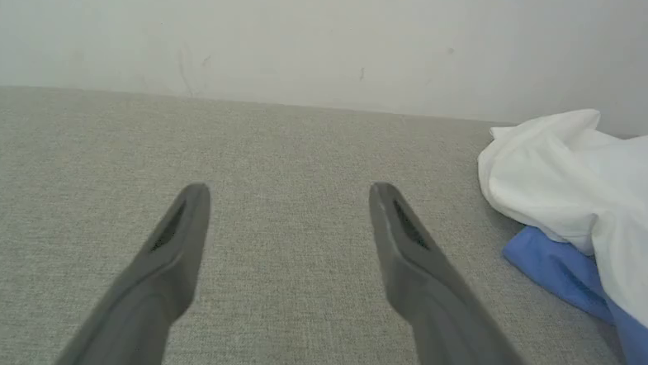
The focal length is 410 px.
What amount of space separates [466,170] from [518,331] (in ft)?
0.53

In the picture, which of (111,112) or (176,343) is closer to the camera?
(176,343)

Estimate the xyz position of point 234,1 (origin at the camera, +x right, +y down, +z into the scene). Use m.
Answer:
(-0.121, -0.244, 0.523)

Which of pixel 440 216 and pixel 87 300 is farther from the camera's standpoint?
pixel 440 216

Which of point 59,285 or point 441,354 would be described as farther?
point 59,285

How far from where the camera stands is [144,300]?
0.07 m

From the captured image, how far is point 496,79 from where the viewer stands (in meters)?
0.64

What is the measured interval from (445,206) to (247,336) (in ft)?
0.58

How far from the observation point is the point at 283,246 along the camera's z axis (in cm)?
25.7

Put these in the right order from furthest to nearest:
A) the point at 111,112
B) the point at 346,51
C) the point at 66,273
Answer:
1. the point at 346,51
2. the point at 111,112
3. the point at 66,273

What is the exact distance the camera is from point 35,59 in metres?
0.54

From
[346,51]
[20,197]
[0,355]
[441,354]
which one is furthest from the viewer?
[346,51]

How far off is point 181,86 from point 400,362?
50.9 cm

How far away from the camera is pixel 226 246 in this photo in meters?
0.25

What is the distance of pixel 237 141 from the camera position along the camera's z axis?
1.168 feet

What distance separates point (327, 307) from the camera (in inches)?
8.97

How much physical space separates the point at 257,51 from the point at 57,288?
0.43 meters

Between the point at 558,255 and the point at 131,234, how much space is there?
0.838 feet

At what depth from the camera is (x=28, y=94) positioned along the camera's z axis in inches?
15.58

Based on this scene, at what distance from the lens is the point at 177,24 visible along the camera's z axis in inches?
20.97

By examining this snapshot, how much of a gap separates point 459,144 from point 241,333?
0.957ft

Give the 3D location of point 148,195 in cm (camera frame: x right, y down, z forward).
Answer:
(-12.1, 0.9, 27.9)

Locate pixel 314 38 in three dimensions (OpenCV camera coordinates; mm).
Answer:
(-15, -206, 567)
